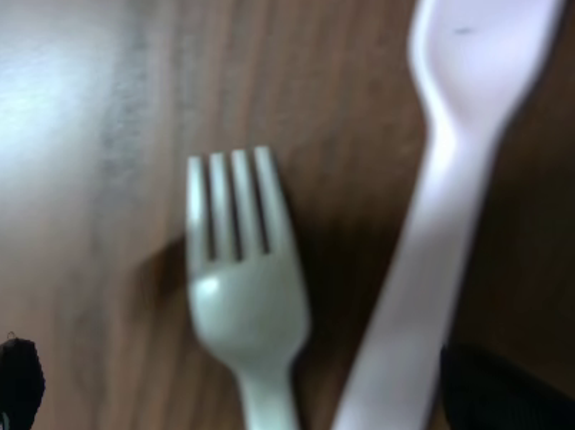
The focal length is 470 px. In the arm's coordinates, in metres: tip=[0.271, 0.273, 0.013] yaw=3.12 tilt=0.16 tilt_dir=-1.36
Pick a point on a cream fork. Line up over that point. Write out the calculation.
Cream fork: pixel (246, 287)
Where the gripper would land: (234, 317)
Gap right in the picture ~ 0.003 m
Gap up in the picture ~ 0.008 m
Picture right, in the arm's axes = (cos(yaw), sin(yaw)) = (cos(3.12), sin(3.12)) = (-1.000, 0.022)
Picture up, in the arm's axes = (-sin(yaw), cos(yaw)) = (-0.022, -1.000)
Move = gap right * picture right + gap up * picture up = 0.003 * (-1.000, 0.022) + 0.008 * (-0.022, -1.000) = (-0.003, -0.008) m
Target = tip + move = (0.271, 0.273) + (-0.003, -0.008) = (0.268, 0.265) m
Distance to move = sqrt((-0.003)**2 + (-0.008)**2) = 0.009 m
Lined up before the move (within 0.02 m)? 0.009 < 0.02, so yes
